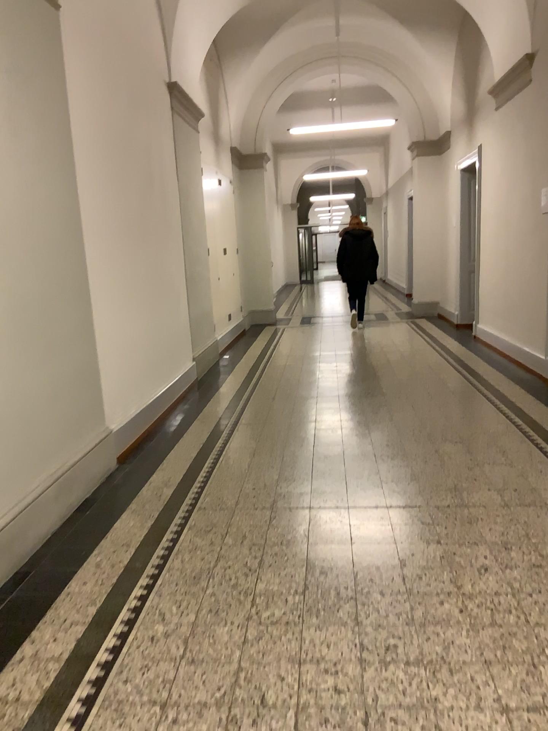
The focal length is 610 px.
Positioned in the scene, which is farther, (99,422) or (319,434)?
(319,434)

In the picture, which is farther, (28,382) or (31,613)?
(28,382)

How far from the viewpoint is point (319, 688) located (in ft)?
6.14

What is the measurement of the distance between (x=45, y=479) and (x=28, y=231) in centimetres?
124

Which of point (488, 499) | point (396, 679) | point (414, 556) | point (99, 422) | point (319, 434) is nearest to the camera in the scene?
point (396, 679)

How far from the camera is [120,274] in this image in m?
4.32

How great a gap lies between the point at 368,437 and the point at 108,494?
183 centimetres

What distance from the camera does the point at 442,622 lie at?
217 centimetres

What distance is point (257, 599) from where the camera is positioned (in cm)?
236

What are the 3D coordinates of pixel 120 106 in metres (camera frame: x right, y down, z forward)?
(-1.09, -1.79, 4.33)

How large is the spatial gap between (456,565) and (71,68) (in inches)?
141

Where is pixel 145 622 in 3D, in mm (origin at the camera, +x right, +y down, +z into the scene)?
(-470, 979, 2246)

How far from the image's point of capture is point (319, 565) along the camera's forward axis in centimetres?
260

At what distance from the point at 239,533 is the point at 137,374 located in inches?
82.4

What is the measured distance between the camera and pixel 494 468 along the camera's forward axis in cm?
362

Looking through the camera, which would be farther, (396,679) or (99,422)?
(99,422)

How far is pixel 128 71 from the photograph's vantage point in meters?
4.41

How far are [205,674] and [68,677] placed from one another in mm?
436

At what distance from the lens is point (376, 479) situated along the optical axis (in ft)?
11.5

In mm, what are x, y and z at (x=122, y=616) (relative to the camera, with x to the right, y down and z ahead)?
(-568, 982, 2301)

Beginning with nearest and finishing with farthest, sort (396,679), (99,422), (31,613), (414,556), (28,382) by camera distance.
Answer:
(396,679) → (31,613) → (414,556) → (28,382) → (99,422)

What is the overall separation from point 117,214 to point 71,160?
694mm

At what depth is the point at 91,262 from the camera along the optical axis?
151 inches
